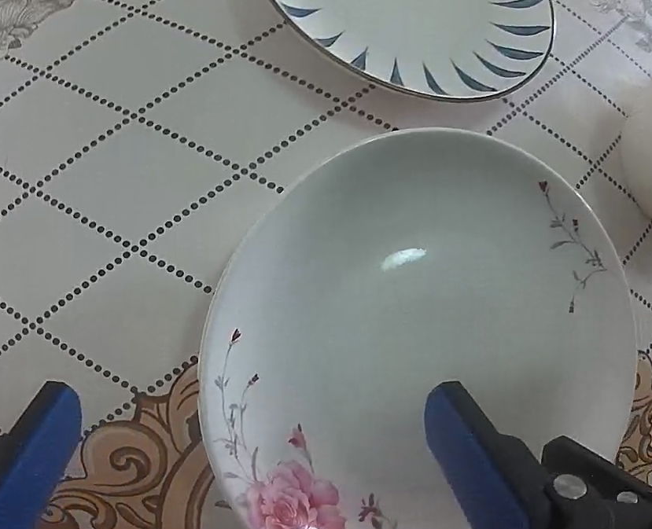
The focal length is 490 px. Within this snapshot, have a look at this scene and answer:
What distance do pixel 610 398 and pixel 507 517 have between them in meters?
0.151

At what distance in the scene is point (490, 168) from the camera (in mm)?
190

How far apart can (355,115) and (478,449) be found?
17.6 centimetres

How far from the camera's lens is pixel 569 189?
19.7 centimetres

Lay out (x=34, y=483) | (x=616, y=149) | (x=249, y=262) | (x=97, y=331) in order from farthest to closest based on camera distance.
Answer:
1. (x=616, y=149)
2. (x=97, y=331)
3. (x=249, y=262)
4. (x=34, y=483)

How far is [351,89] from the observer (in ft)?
0.760

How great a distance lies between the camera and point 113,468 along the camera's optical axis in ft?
0.614

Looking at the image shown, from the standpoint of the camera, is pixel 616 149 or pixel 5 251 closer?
pixel 5 251

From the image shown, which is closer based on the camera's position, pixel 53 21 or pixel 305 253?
pixel 305 253

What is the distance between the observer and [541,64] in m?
0.222

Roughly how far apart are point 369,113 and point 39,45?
0.179 metres

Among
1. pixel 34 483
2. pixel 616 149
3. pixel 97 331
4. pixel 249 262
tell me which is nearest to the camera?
pixel 34 483

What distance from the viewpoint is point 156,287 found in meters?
0.202

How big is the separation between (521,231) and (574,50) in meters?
0.161

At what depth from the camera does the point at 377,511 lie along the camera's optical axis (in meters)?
0.185

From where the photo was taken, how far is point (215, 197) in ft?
0.695

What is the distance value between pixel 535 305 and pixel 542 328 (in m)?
0.012

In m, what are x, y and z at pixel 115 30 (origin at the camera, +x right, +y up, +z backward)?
(-0.107, 0.124, -0.214)

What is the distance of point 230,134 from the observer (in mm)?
217

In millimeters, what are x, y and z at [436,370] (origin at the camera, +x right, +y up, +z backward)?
(48, -45, -200)

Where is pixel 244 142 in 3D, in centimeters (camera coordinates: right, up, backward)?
(-3.7, 5.7, -21.8)

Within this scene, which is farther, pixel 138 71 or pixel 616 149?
pixel 616 149

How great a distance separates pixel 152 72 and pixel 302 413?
175 millimetres
